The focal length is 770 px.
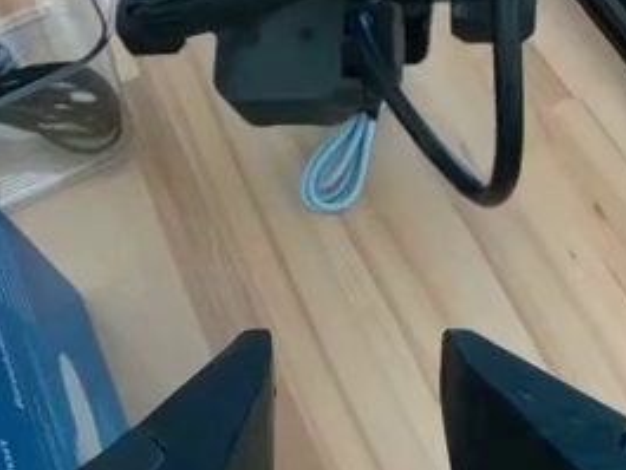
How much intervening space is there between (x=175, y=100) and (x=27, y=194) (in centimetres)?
9.7

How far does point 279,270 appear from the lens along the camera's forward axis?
1.274 ft

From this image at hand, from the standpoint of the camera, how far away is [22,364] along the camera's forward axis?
23.3 cm

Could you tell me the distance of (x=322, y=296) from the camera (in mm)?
382

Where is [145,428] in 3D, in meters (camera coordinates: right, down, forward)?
(-0.016, 0.019, 0.074)

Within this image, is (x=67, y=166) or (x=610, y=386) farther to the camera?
(x=67, y=166)

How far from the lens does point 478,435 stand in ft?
0.300

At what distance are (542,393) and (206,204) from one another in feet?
1.090

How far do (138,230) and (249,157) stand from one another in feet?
0.233

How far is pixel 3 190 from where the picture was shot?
413mm

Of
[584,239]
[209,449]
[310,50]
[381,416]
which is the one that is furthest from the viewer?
[584,239]

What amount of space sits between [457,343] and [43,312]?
0.224 m

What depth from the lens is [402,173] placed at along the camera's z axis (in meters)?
0.408

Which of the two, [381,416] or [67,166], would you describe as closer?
[381,416]

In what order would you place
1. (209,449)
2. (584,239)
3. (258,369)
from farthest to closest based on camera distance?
(584,239) → (258,369) → (209,449)

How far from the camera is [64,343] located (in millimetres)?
303

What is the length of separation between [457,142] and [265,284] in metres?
0.129

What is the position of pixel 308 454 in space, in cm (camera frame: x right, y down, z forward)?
(-0.2, 10.0, 35.1)

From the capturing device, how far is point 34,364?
245 mm

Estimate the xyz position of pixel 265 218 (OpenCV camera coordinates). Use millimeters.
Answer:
(-25, -9, 400)

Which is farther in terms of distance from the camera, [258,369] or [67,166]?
[67,166]

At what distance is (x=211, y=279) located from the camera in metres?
0.388

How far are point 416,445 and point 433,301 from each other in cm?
7.0
